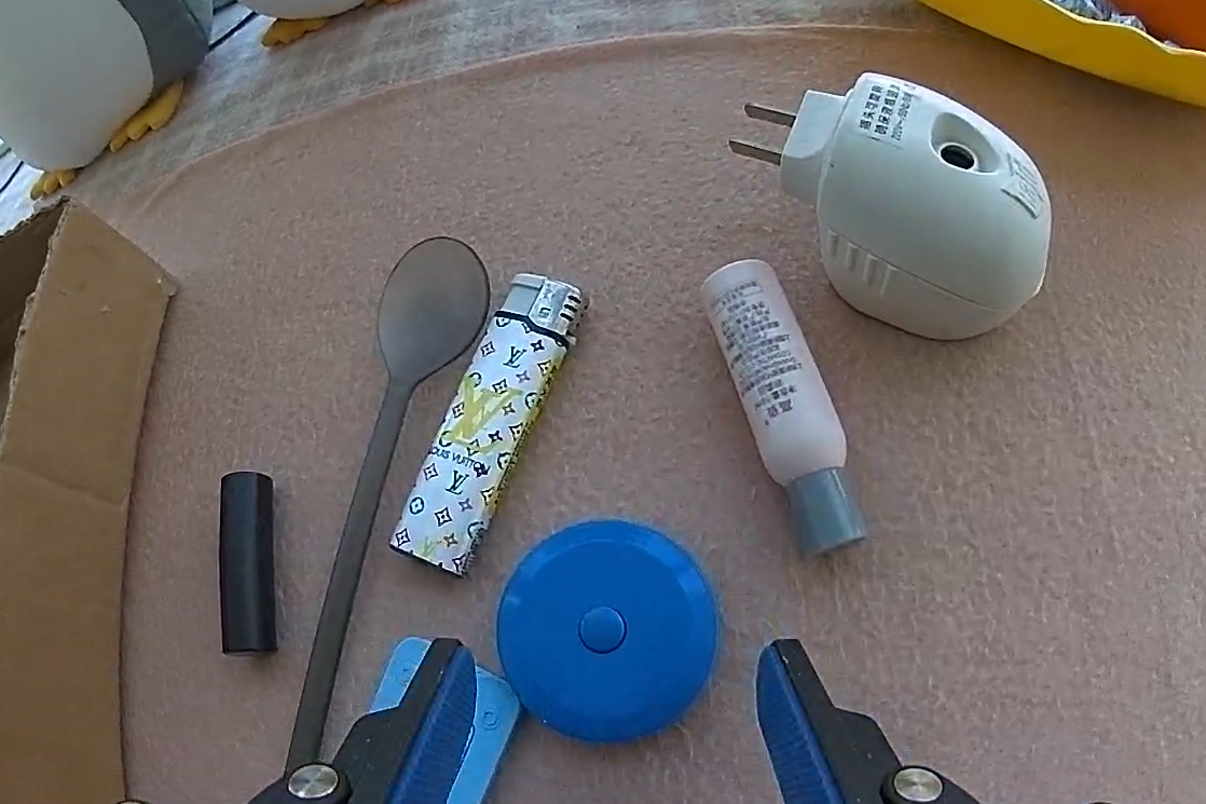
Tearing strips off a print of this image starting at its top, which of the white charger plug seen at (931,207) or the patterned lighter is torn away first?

the white charger plug

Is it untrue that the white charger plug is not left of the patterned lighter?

no

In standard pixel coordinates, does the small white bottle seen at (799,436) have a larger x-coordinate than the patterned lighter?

yes

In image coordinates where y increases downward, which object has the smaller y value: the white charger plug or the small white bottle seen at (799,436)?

the white charger plug

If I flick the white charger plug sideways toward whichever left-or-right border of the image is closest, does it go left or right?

right

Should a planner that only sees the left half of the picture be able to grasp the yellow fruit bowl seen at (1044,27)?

no

